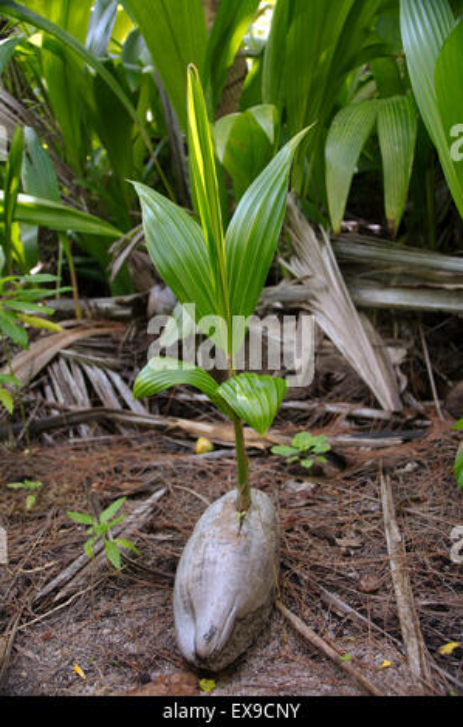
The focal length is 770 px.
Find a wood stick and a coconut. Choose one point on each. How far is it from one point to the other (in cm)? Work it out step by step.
Wood stick: at (403, 590), depth: about 105.5 cm
Coconut: at (226, 580), depth: about 99.5 cm
Difference in the image plane: about 24.3 cm
Depth difference = 105.5 - 99.5 = 6.0 cm
Total distance = sqrt(difference in the image plane^2 + depth difference^2) = sqrt(24.3^2 + 6.0^2) = 25.0 cm
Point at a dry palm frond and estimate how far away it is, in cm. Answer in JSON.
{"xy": [339, 310], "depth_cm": 158.6}
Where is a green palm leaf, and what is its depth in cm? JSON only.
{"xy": [206, 183], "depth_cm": 95.6}
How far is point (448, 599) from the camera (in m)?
1.034
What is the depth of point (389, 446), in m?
1.420
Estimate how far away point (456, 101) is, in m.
1.138
